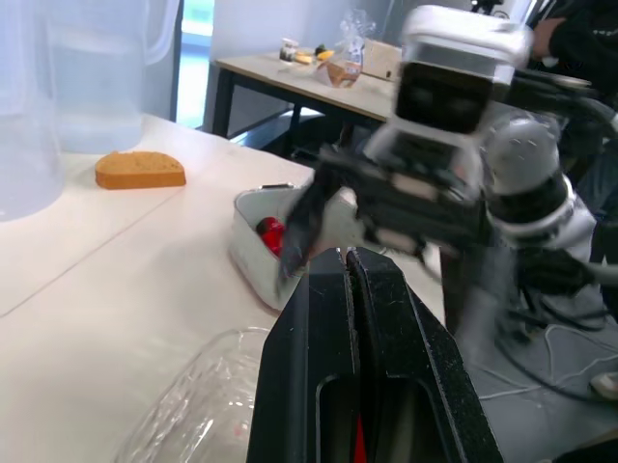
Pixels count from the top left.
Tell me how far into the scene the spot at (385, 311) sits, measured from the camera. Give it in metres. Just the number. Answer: 0.066
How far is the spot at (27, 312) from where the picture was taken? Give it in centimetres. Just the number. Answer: 32.2
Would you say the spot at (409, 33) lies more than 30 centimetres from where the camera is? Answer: No
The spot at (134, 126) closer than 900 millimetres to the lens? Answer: Yes
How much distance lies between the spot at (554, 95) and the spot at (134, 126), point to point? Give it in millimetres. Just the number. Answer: 619
